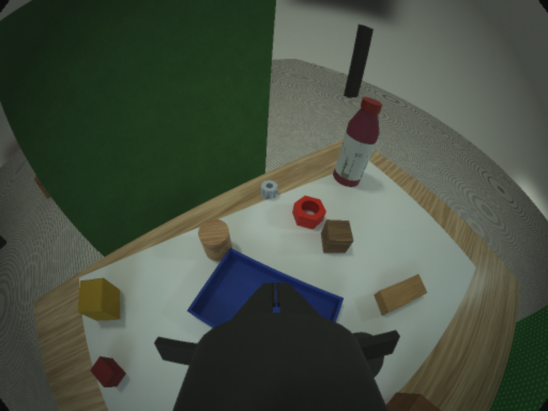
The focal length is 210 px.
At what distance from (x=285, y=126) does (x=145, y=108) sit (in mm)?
1537

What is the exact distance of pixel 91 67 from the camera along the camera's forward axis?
24.9cm

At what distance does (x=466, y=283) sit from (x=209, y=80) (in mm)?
712

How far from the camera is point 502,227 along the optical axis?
116.9 cm

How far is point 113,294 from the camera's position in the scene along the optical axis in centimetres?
17.2

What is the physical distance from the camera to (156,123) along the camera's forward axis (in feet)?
1.492

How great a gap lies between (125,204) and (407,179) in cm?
75.0

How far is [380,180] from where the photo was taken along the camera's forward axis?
355 mm

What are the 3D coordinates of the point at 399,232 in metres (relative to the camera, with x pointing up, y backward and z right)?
(-0.042, -0.276, 0.192)

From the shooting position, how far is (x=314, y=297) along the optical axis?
0.208 m

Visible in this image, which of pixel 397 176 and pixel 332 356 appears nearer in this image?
pixel 332 356

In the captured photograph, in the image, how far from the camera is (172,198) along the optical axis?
647mm

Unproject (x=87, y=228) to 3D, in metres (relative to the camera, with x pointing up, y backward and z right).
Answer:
(-0.071, -0.459, -0.578)

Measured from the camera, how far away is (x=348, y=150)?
292mm

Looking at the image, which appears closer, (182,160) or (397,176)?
(397,176)

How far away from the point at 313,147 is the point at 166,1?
57.40 inches

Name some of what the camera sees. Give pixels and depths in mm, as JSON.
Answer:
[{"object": "bottle", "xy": [358, 143], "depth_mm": 274}, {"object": "cylinder", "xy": [215, 239], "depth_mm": 209}, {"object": "nut", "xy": [311, 207], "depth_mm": 287}, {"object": "gear", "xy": [269, 193], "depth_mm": 292}, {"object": "block", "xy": [399, 294], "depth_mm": 196}, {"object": "cube", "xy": [336, 237], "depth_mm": 230}]

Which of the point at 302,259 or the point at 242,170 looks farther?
the point at 242,170
